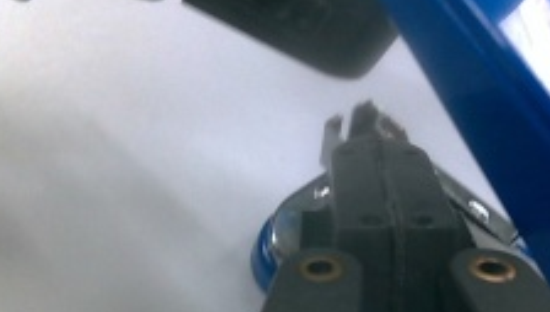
**Question:** I want to know how far the surface at (x=182, y=50) is from the camera.
**Answer:** 8.2 inches or so.

**Question:** What is the distance between the camera and the surface at (x=202, y=278)?
**Answer:** It's roughly 5.6 inches from the lens.

**Question:** Which sits closer to the camera, the surface at (x=504, y=13) or the surface at (x=141, y=79), in this frame?
**Answer:** The surface at (x=504, y=13) is nearer the lens.

**Question:** From where this photo was taken, how far away is the surface at (x=534, y=138)?
**Answer:** 2.9 inches or so.

**Question:** how far away is the surface at (x=376, y=303) from the camera in this shot
**Answer:** Looks like 2.5 inches.

**Question:** does the camera sit more than 5.6 inches from the surface at (x=511, y=133)
**Answer:** nope

